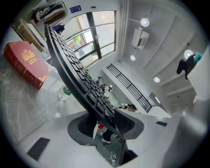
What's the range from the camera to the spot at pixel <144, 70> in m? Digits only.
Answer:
4.06
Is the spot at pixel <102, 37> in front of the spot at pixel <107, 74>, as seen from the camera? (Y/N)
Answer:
Y.
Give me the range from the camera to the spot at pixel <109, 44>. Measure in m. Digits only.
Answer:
3.33
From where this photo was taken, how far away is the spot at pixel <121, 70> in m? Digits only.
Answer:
4.59
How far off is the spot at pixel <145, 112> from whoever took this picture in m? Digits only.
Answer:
3.04
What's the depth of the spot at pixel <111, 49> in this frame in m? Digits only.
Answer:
3.93
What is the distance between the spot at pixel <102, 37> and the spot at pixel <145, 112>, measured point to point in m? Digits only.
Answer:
6.33
